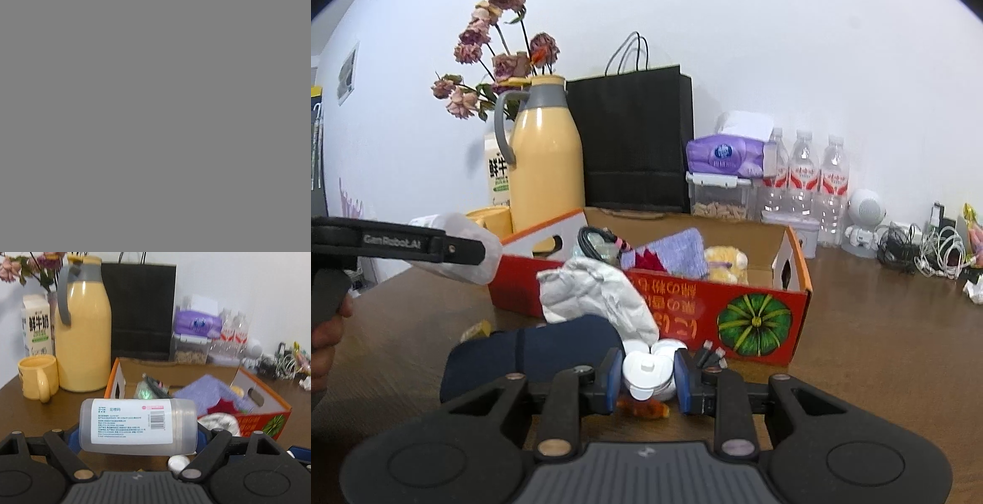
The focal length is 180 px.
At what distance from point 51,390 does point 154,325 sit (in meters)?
0.323

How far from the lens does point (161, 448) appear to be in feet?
0.364

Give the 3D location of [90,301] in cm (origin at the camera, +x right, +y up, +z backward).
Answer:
(-13.2, 16.0, -34.3)

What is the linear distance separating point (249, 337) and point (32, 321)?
30.31 inches

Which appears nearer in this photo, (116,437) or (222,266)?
(116,437)

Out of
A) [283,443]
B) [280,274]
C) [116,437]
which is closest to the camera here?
[116,437]

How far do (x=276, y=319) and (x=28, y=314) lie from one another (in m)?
0.918

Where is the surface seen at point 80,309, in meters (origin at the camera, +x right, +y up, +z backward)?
(-0.150, 0.139, -0.334)

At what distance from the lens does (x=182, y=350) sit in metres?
0.536

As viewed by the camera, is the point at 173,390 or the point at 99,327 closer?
the point at 99,327

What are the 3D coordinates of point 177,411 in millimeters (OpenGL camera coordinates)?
(14, -22, -118)

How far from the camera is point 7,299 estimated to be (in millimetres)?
489

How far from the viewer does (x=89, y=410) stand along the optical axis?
11.4cm

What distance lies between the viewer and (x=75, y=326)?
342mm

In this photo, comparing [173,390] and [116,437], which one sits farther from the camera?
[173,390]

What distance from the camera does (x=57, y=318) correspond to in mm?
340

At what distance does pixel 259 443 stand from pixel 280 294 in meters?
0.835

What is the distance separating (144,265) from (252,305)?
0.457 m

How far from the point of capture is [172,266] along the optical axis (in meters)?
0.438

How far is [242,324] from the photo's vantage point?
623mm

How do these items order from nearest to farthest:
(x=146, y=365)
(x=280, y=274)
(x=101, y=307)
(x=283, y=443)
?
1. (x=283, y=443)
2. (x=101, y=307)
3. (x=146, y=365)
4. (x=280, y=274)

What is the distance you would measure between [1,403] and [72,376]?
0.185 metres

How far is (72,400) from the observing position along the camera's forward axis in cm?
36.6
